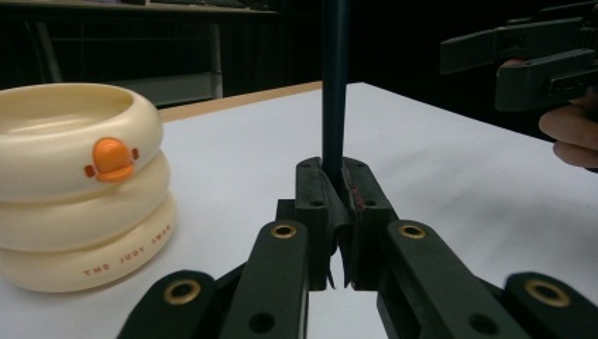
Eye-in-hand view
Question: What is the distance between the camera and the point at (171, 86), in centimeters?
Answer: 163.6

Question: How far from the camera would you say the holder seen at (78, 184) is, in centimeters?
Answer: 14.2

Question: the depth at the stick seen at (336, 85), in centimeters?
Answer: 8.8

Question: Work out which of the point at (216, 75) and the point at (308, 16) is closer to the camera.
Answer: point at (308, 16)

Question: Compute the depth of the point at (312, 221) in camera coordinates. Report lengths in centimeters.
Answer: 7.8

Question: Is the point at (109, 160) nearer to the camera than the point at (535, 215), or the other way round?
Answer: point at (109, 160)

